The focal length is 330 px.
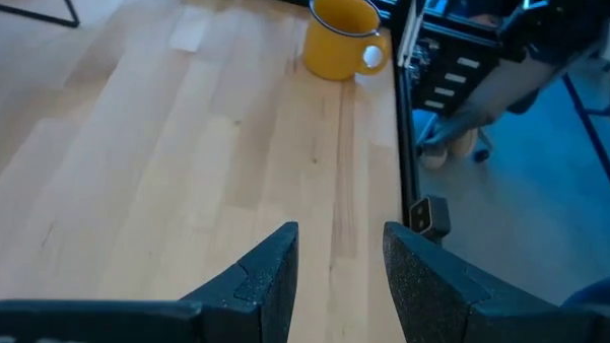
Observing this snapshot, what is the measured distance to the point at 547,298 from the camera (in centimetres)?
137.5

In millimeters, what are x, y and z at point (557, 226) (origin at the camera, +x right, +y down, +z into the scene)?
(1258, 275, 1597)

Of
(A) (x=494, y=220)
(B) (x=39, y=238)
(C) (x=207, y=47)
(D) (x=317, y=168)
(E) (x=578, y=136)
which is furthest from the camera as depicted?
(E) (x=578, y=136)

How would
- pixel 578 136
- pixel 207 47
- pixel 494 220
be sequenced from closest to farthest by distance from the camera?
pixel 207 47 < pixel 494 220 < pixel 578 136

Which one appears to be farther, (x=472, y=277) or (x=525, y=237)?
(x=525, y=237)

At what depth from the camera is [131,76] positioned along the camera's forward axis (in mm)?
471

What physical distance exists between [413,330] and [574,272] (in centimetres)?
189.6

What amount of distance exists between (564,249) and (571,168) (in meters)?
0.569

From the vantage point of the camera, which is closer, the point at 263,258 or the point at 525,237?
the point at 263,258

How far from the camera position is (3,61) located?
1.449 ft

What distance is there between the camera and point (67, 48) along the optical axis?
47.5 centimetres

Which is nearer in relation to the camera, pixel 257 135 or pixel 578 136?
pixel 257 135

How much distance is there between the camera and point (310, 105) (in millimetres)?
511

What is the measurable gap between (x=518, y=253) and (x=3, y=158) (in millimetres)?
1753

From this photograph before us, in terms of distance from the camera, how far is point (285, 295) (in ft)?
0.262

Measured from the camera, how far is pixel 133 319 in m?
0.035

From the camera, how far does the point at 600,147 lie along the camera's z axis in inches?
78.31

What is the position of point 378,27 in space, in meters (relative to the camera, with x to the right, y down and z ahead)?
(0.108, -0.213, 0.487)

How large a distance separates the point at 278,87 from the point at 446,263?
474 millimetres

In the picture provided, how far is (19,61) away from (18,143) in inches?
5.49

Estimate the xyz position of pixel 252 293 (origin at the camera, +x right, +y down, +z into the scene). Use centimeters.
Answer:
(-1.0, 2.3, 6.0)

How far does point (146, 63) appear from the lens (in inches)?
19.23

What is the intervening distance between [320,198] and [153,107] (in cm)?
25.9
